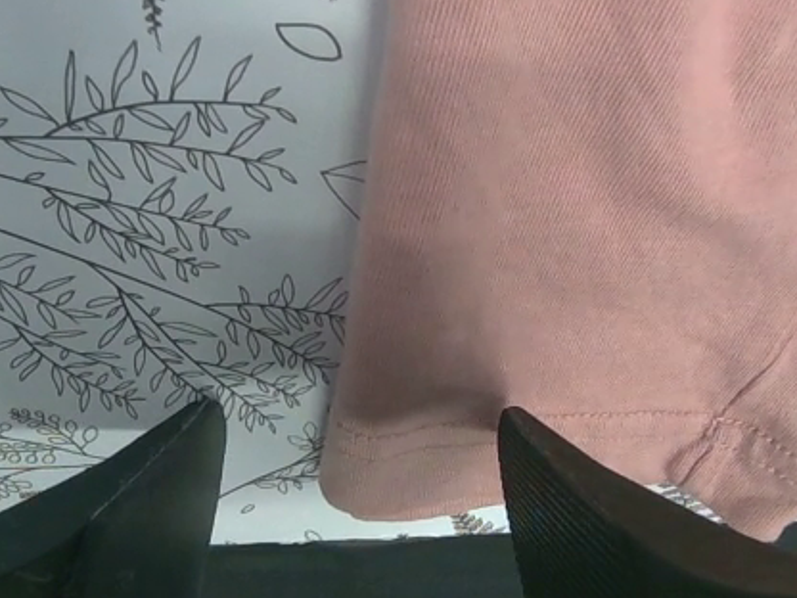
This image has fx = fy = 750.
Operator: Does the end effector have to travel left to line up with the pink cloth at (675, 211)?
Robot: No
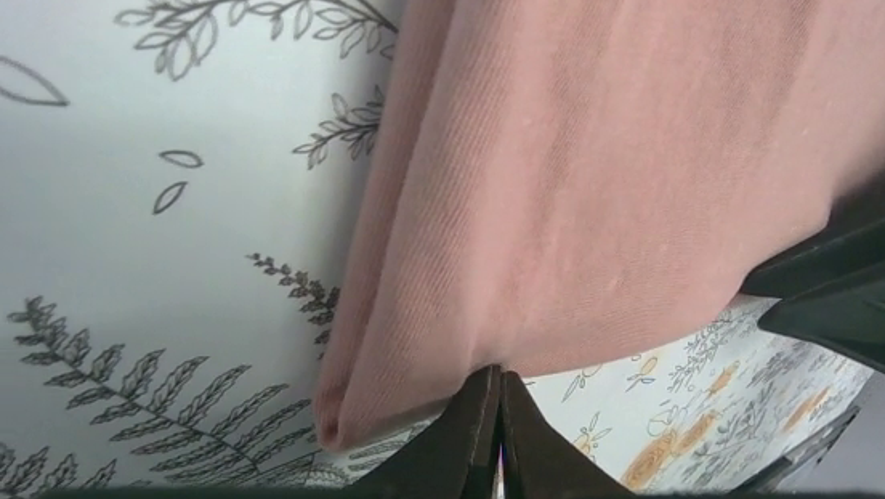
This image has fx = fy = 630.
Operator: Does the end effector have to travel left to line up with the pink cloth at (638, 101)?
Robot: No
